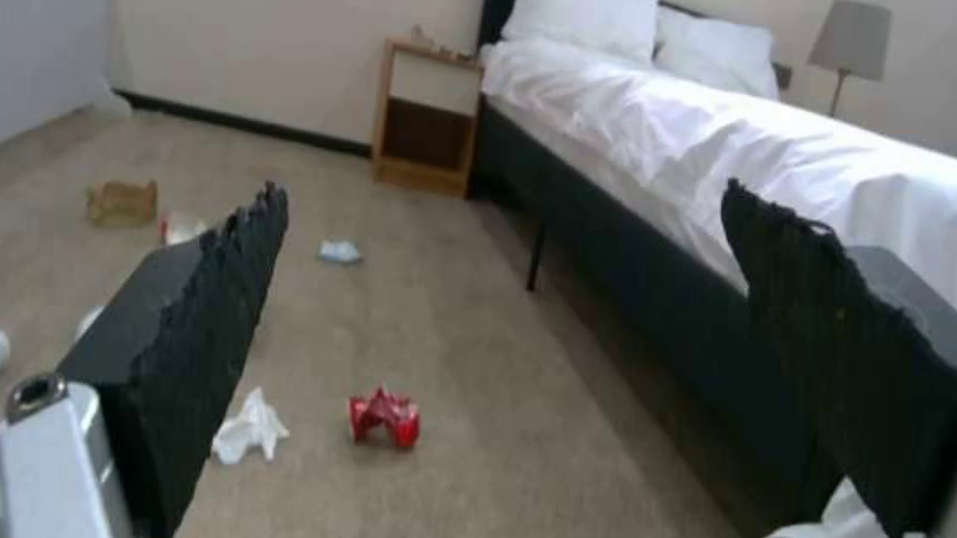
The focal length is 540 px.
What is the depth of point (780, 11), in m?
2.849
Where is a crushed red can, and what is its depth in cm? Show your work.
Position in the image: (392, 410)
Opposite edges: (349, 411), (420, 423)
Apparent size = √((420 − 349)² + (423 − 411)²) = 72 px
Real size ≈ 12.2 cm
Distance from the camera = focal length × real size / apparent size = 540 × 12.2 / 72 = 91.5 cm
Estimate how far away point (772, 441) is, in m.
0.809
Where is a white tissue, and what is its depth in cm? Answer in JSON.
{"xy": [256, 427], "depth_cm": 86.0}
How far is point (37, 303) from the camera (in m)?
1.008
